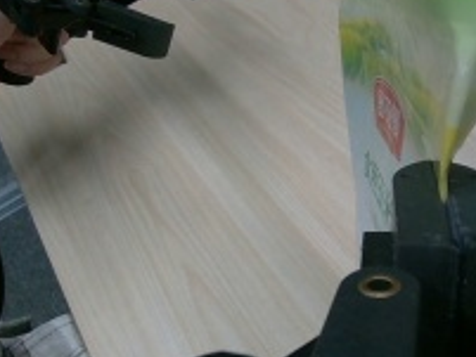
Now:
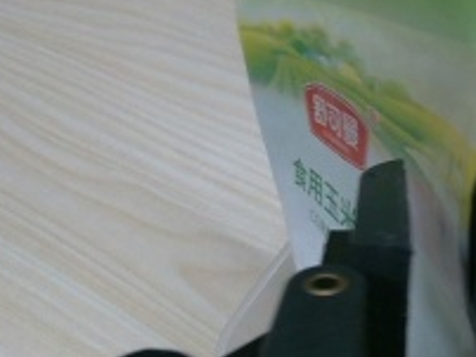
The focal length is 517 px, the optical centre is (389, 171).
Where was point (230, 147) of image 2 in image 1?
out of view
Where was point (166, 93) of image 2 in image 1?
out of view
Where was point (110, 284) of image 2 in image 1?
out of view
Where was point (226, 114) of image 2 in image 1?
out of view
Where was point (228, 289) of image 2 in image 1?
out of view
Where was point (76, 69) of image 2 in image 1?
out of view
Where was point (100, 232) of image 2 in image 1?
out of view
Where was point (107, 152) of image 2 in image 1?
out of view
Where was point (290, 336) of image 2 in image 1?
on the gripper
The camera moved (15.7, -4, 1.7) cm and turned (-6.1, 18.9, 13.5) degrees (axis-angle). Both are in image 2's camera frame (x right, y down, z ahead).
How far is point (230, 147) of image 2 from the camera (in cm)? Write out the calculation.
In image 1: out of view, so can't triangulate
Estimated depth ≈ 30.5 cm
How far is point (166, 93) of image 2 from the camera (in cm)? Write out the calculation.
In image 1: out of view, so can't triangulate
Estimated depth ≈ 32.4 cm
